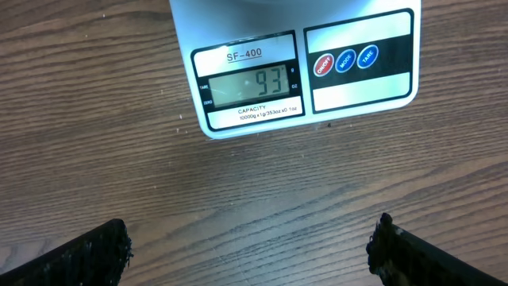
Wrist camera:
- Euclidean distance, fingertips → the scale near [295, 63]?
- 11.6 cm
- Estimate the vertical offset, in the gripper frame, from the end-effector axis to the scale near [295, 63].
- 4.5 cm up
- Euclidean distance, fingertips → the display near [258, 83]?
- 10.7 cm
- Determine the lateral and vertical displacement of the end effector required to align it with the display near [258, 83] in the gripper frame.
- 0.3 cm to the right, 3.2 cm up
